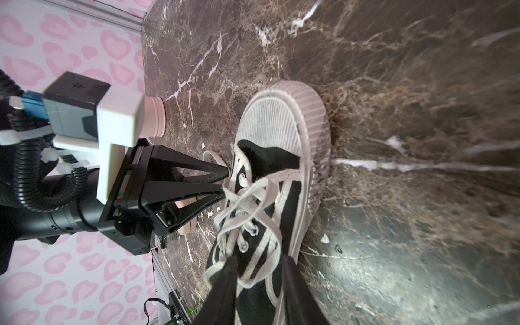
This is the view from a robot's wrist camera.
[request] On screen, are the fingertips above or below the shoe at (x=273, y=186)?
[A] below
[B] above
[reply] [A]
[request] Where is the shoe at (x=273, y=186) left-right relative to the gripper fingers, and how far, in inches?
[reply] 0.5in to the right
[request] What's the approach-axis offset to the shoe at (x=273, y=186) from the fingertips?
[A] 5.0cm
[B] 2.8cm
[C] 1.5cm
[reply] [A]
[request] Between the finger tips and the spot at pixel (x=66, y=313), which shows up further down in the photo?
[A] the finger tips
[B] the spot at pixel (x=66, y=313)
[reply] [B]
